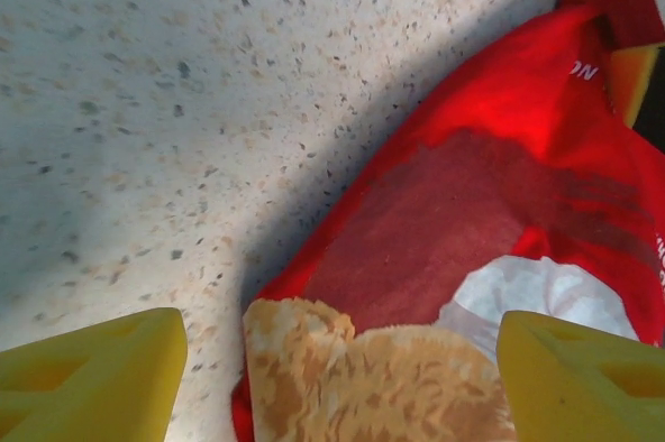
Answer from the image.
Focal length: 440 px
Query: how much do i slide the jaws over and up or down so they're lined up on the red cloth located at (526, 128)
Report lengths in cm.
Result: right 7.8 / up 0.5
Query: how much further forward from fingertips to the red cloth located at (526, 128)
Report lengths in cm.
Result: 10.7
